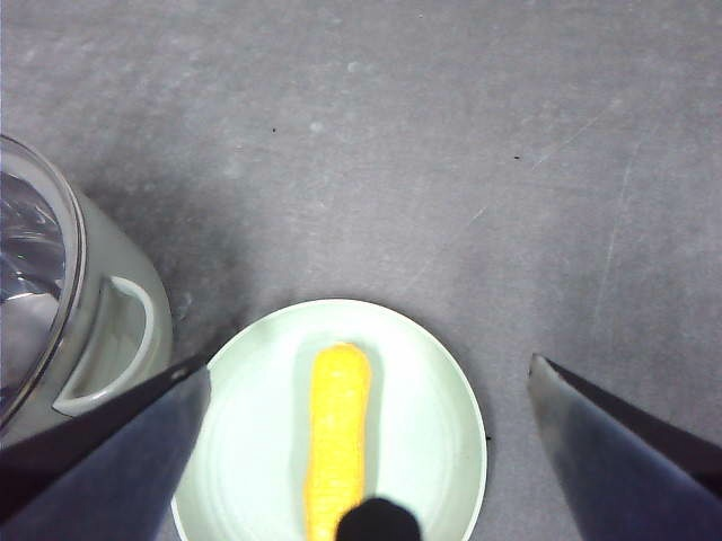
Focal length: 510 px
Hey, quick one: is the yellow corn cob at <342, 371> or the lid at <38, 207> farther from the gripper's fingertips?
lid

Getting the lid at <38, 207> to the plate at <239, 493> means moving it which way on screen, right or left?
right

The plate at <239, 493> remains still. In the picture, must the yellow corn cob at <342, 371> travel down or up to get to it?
down

